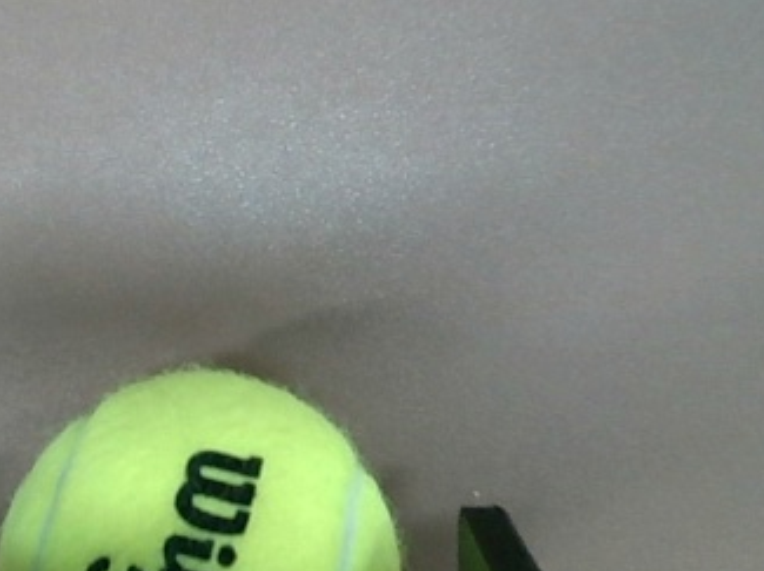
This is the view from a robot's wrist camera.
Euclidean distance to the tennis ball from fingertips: 3.2 cm
